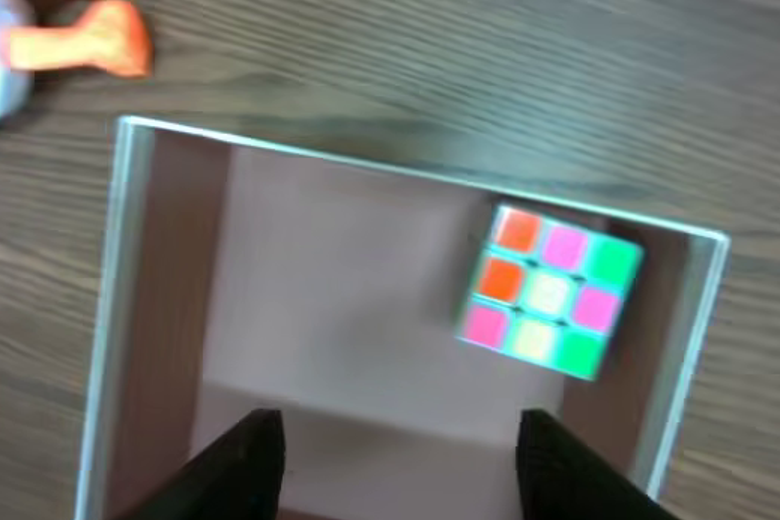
Q: Set the gripper width for the colourful puzzle cube: how wide is it in centimeters?
A: ~5.8 centimeters.
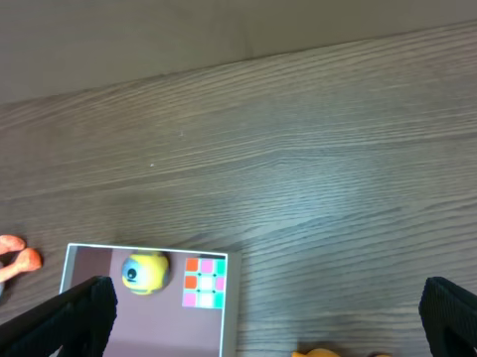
Q: Set the gripper width for the round toy at (144, 268): how wide is it in centimeters?
A: ~5.4 centimeters.
